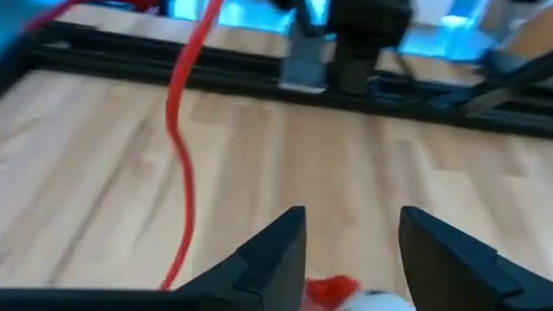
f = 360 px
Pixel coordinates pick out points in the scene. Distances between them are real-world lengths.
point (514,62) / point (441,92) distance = 6.6in
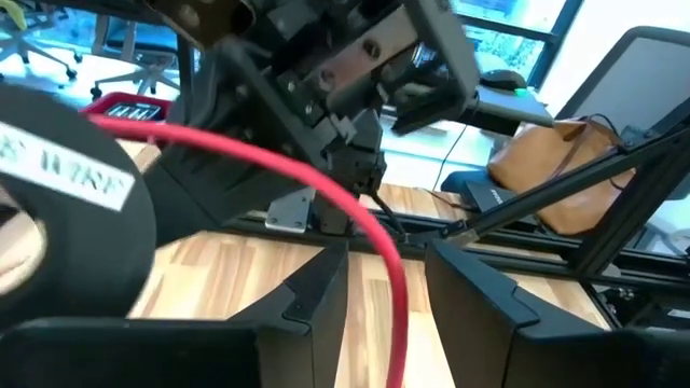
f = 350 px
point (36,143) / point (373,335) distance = 13.2in
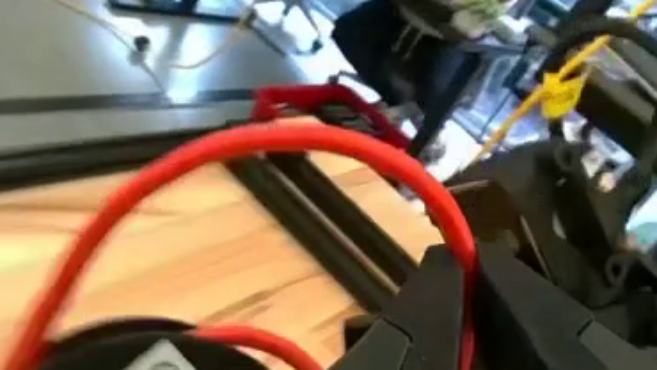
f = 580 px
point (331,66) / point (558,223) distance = 128.2in
